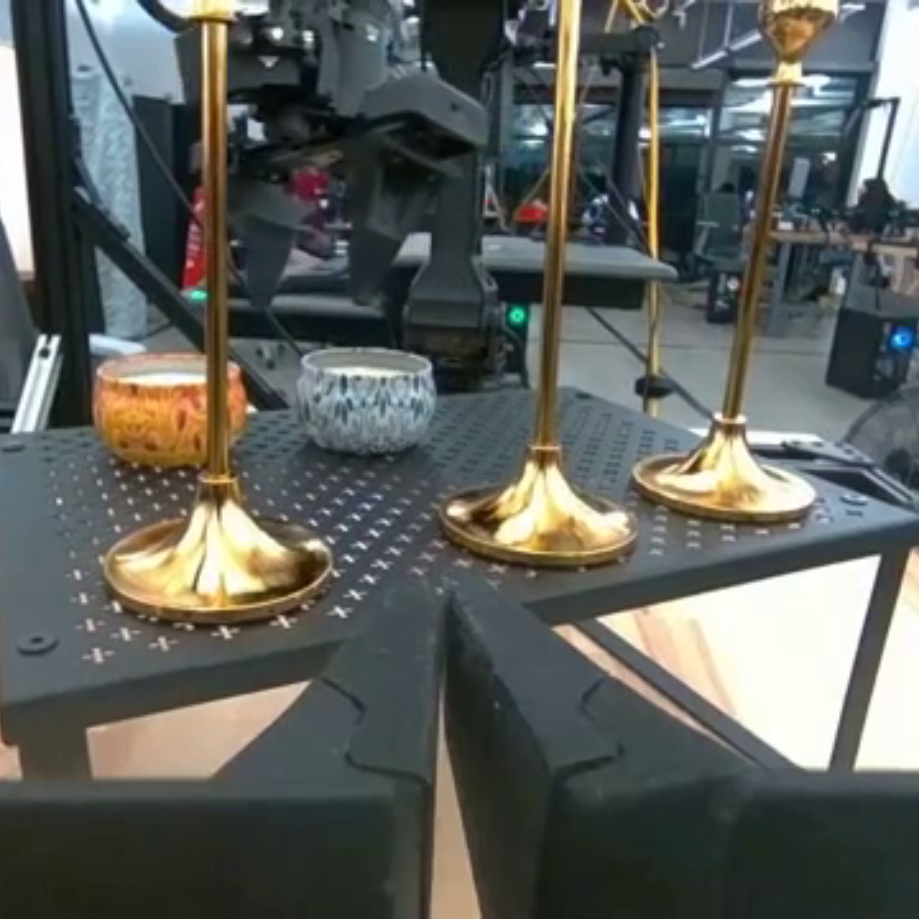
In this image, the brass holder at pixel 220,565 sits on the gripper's left.
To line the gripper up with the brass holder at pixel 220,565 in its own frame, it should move 50 millimetres to the left and 49 millimetres down.
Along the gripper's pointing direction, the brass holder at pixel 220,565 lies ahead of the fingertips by 107 millimetres.
